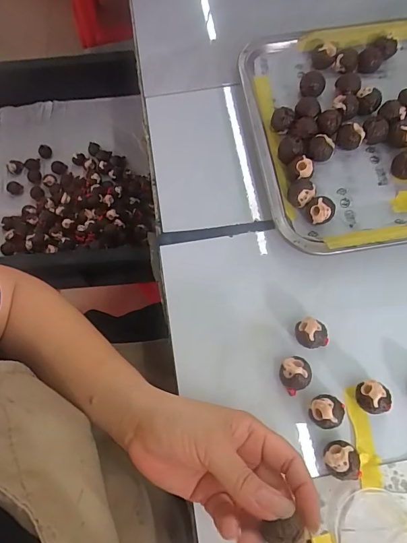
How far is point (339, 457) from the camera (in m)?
0.272
